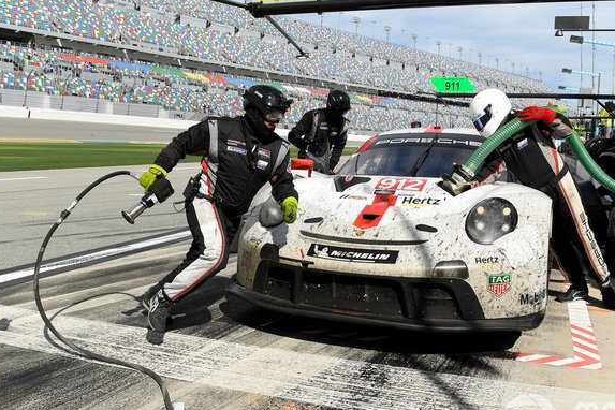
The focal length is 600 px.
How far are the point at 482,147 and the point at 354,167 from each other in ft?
3.49

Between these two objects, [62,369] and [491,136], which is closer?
[62,369]

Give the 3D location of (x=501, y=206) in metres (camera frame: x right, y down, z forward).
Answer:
(1.11, 0.01, 3.39)

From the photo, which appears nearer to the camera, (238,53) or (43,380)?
(43,380)

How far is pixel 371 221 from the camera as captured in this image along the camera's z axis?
340 centimetres

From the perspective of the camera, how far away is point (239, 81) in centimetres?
4997

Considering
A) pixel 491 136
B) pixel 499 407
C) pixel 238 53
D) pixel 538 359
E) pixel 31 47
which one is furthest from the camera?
pixel 238 53

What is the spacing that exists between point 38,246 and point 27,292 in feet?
5.73

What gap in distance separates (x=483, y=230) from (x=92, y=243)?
439 cm

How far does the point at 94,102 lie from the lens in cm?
3424

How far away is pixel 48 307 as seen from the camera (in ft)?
13.2

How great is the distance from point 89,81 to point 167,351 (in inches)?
1470

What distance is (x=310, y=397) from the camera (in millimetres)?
2725

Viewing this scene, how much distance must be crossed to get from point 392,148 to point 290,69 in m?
52.8

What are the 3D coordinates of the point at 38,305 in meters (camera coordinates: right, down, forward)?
(-1.55, 0.58, 3.55)

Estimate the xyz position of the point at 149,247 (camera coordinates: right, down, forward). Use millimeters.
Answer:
(-1592, 425, 6167)

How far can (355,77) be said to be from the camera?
64.0 m

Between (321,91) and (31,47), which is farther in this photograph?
(321,91)

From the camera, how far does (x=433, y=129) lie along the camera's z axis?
16.3ft

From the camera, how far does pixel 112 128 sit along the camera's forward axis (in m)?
32.2

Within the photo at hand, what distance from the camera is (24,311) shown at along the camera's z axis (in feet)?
12.8

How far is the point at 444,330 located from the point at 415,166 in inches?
66.2

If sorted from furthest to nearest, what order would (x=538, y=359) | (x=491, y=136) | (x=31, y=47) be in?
(x=31, y=47), (x=491, y=136), (x=538, y=359)
